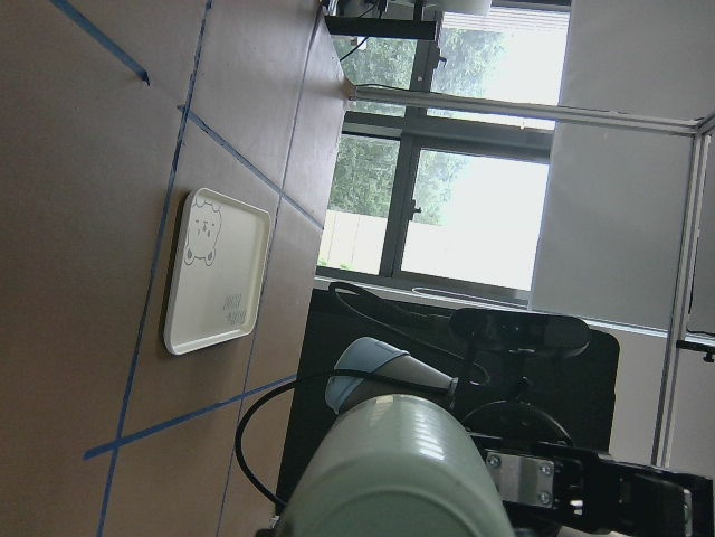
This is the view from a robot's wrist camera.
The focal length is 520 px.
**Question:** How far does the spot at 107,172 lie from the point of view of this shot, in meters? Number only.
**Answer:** 0.501

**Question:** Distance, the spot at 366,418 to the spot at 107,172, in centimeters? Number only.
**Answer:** 44.4

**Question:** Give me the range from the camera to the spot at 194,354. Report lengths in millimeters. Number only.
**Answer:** 749

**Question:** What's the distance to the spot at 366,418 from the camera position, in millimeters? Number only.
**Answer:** 158

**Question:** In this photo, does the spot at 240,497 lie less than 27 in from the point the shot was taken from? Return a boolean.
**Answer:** false

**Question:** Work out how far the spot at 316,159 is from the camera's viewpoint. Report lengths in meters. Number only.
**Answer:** 1.233

